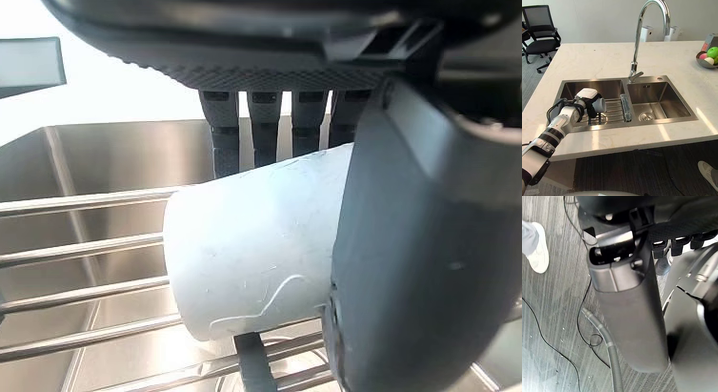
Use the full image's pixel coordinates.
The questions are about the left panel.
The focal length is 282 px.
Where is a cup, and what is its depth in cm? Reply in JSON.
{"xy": [251, 259], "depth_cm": 8.8}
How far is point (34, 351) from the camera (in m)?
0.116
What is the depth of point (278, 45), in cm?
5.5
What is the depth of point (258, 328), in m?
0.094
